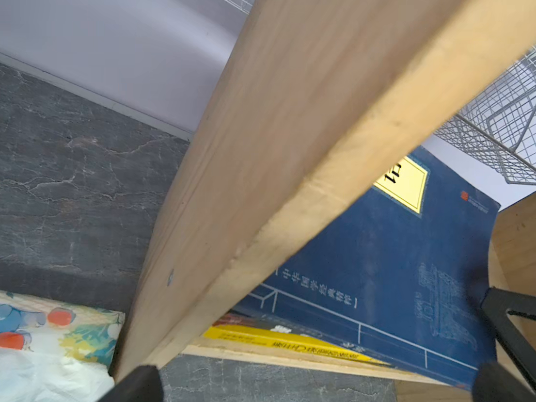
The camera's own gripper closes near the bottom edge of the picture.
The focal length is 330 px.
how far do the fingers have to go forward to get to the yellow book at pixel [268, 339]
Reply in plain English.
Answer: The gripper's remaining advance to be level with the yellow book at pixel [268, 339] is 6.4 centimeters.
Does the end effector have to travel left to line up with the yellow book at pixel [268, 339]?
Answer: Yep
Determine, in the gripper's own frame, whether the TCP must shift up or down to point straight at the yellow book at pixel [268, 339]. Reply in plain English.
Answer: In gripper coordinates, pointing straight at the yellow book at pixel [268, 339] requires the gripper to move down.
